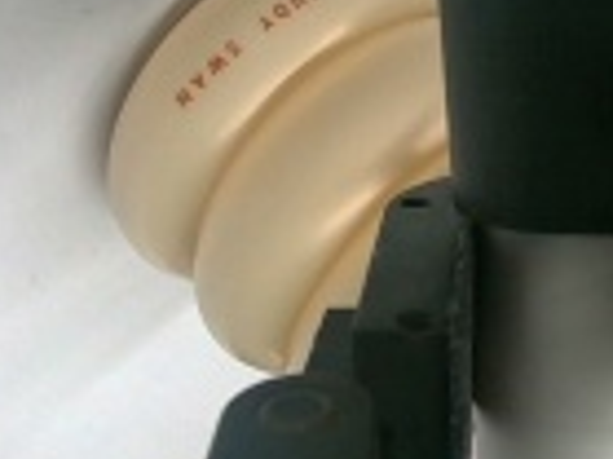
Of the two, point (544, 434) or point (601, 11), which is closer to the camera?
point (601, 11)

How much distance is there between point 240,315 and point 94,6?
0.069 m

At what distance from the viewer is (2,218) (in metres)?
0.231

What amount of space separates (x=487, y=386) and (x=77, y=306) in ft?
0.668

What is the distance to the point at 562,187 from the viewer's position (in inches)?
2.52

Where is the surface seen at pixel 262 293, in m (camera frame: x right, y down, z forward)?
(-0.008, 0.013, 0.204)

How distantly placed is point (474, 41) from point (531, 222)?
0.044 ft

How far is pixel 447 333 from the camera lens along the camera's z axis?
0.072m

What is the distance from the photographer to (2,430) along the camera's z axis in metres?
0.304

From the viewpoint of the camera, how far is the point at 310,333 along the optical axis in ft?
0.653

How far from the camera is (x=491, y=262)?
3.58 inches

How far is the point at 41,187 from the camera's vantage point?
0.232m

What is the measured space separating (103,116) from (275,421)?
16.6 centimetres

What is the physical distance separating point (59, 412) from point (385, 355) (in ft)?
0.879

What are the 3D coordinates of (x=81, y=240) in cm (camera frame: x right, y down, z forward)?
(-5.5, 0.3, 25.9)

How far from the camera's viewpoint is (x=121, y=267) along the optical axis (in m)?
0.281

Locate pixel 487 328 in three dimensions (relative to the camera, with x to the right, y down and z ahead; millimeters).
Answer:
(18, 10, 93)

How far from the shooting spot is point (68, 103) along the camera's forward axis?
0.216 meters
